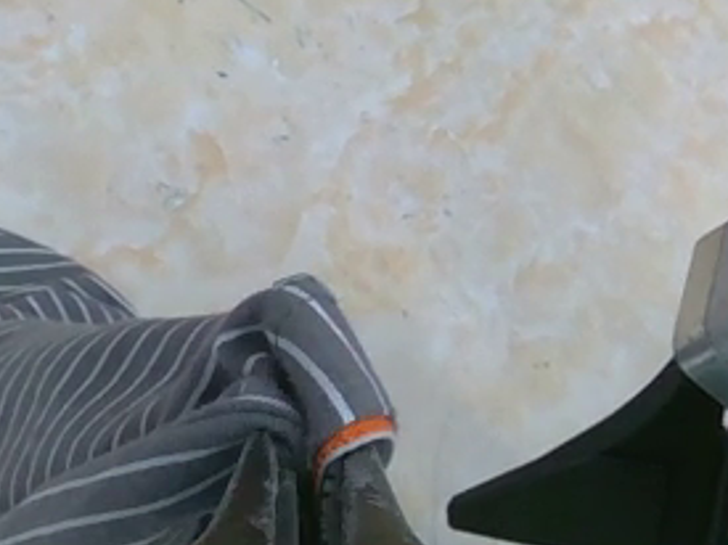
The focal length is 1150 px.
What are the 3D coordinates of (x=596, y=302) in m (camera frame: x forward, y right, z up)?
(0.509, 0.102, -0.014)

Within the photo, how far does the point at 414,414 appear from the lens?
439 millimetres

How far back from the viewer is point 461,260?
1.574 feet

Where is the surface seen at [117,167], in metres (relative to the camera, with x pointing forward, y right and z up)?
(0.417, -0.090, 0.038)

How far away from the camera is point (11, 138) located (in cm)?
40.1

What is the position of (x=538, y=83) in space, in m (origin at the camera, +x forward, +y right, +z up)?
(0.544, 0.081, 0.088)

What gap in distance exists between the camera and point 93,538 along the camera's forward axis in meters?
0.169

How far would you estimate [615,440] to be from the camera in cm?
32.5

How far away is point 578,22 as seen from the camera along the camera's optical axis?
57.5 centimetres

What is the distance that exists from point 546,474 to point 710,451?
0.050 metres

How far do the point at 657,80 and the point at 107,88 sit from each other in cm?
29.3

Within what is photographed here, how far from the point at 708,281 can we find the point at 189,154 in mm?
241

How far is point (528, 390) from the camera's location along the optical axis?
18.53 inches

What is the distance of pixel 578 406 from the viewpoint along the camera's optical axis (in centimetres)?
48.0

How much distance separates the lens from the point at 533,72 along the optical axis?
1.786 feet
